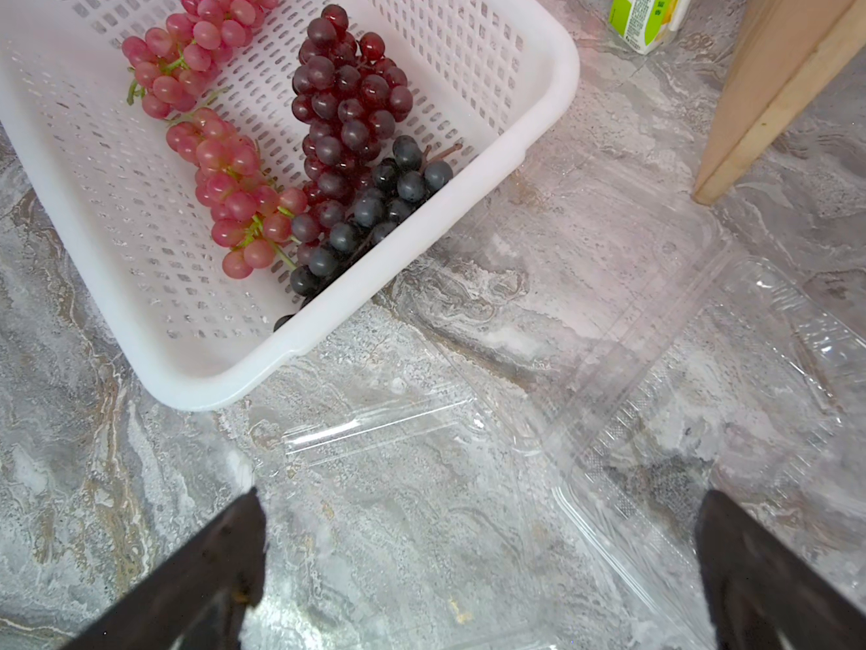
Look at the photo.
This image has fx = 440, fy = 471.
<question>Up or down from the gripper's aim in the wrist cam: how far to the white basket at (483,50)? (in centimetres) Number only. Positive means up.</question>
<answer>7.8</answer>
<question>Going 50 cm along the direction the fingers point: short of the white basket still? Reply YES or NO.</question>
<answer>NO.</answer>
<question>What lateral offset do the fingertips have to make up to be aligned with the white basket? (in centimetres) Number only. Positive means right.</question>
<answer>0.4</answer>
